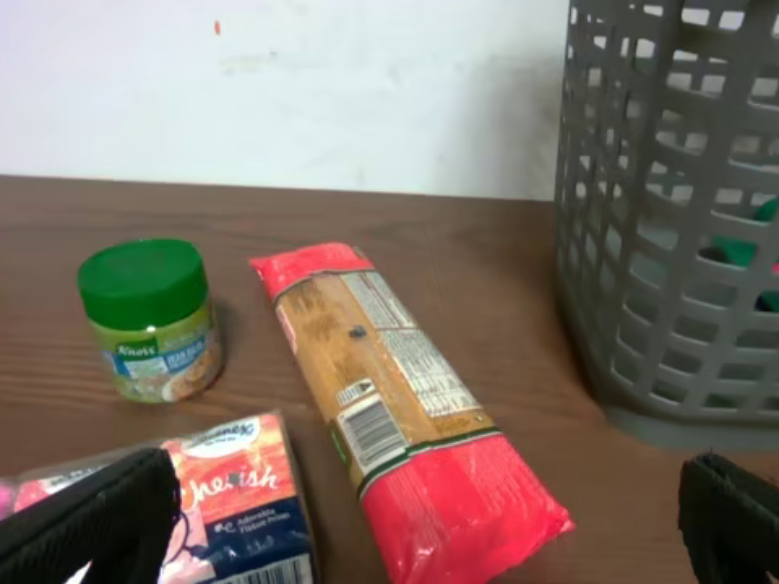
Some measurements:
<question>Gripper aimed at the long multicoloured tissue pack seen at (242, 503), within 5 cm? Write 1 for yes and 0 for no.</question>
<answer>0</answer>
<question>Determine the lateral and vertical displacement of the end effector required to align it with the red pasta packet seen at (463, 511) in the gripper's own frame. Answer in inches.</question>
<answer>0.6 to the right, then 4.8 down</answer>
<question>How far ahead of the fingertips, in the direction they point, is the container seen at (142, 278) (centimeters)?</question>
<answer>19.3</answer>
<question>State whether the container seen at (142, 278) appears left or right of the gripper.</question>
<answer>left</answer>
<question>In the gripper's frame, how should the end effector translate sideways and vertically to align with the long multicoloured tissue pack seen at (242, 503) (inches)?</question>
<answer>2.9 to the left, then 3.8 down</answer>
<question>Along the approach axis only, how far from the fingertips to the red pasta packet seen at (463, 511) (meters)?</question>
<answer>0.100</answer>
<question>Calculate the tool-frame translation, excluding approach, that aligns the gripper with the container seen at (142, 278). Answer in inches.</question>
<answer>6.3 to the left, then 1.9 down</answer>
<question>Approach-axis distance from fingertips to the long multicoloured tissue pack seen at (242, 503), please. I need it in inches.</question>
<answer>3.2</answer>
